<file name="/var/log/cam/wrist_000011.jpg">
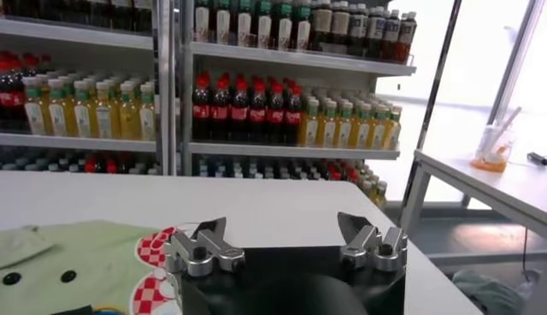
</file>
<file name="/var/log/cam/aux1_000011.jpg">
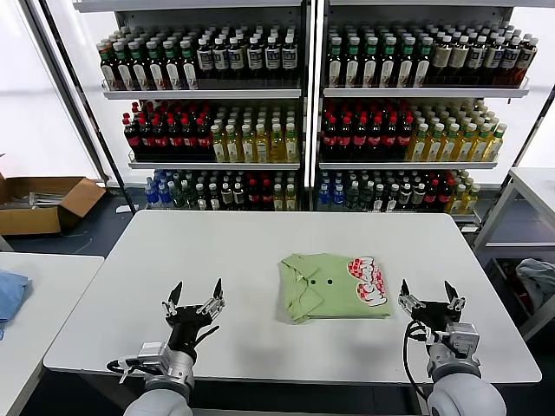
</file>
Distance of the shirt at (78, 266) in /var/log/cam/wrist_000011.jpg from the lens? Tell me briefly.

Its depth is about 33.8cm.

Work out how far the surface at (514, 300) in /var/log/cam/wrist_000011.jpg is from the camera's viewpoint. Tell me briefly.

I'd estimate 109.5cm.

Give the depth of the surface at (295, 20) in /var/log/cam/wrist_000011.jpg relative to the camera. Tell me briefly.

Looks like 104.4cm.

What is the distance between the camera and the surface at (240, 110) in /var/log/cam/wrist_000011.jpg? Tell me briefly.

106.8cm from the camera.

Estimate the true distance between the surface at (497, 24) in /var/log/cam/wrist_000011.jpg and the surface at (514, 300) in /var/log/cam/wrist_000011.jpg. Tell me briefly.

Close to 159.0cm.

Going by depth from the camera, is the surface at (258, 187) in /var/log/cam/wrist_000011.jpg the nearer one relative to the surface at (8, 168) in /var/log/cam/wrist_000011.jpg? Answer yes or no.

yes

